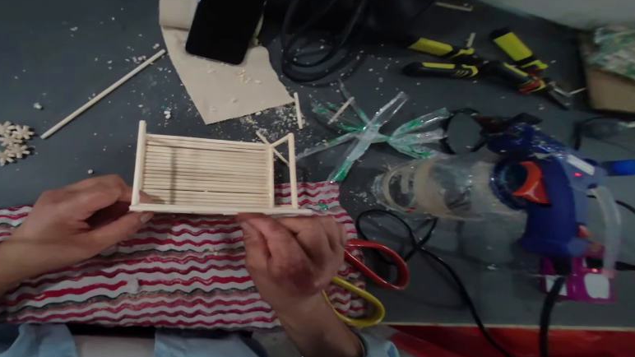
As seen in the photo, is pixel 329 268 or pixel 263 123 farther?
pixel 263 123

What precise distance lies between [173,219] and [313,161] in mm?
193

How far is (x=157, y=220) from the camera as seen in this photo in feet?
0.719

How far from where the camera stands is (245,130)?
1.003 feet

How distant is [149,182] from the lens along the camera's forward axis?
198 millimetres

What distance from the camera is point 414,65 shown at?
0.450 m

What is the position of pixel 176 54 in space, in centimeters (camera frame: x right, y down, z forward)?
(-15.0, -19.2, 27.1)

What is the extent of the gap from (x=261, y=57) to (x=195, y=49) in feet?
0.269

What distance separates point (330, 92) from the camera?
383mm

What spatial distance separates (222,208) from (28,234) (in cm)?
15.5

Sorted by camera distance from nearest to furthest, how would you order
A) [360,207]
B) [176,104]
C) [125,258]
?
[125,258], [176,104], [360,207]

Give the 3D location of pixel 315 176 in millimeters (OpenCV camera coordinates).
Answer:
(-3, -3, 348)

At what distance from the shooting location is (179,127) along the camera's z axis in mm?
260

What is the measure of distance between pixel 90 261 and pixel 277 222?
17.9cm

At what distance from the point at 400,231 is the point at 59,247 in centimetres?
37.5

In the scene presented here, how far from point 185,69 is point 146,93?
2.40 inches

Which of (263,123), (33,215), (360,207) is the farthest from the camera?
(360,207)

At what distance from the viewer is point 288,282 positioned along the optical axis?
202 millimetres

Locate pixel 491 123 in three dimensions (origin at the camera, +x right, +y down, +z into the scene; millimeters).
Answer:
(113, -52, 271)

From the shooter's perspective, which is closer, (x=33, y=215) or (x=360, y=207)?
(x=33, y=215)

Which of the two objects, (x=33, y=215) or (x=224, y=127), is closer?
(x=33, y=215)

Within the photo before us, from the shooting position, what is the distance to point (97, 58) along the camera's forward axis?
221 millimetres

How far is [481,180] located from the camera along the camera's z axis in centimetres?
30.5
